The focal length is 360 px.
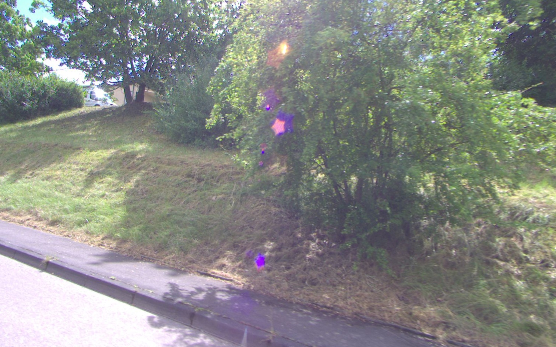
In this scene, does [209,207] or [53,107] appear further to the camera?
[53,107]

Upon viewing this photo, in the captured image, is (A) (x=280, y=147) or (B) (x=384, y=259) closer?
(B) (x=384, y=259)

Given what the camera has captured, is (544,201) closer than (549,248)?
No

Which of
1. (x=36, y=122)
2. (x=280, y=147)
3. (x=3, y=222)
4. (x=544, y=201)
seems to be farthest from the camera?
(x=36, y=122)

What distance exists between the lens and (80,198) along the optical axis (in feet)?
31.2

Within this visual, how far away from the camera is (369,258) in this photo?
19.0ft

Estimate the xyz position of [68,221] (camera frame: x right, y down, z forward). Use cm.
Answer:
(-503, 111, 838)

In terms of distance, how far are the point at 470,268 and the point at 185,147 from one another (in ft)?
33.7

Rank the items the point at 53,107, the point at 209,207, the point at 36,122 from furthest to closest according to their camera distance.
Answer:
the point at 53,107, the point at 36,122, the point at 209,207

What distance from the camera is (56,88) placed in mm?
27263

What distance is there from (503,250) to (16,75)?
29.6m

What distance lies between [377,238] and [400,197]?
0.80 m

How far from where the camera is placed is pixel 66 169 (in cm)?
1186

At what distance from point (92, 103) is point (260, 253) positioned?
97.1 ft

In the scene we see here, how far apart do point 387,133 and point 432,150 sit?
5.07 feet

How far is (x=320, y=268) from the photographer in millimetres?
6011

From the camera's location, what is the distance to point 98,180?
1070 centimetres

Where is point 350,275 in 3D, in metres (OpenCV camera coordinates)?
(1.15, 1.56, 5.73)

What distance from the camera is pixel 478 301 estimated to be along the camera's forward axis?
4.89 metres

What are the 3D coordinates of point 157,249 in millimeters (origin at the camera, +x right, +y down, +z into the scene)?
(-2371, 1425, 6909)

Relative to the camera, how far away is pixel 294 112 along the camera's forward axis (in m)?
4.99

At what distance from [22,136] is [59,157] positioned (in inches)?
253

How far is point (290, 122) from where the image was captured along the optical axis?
17.2 feet
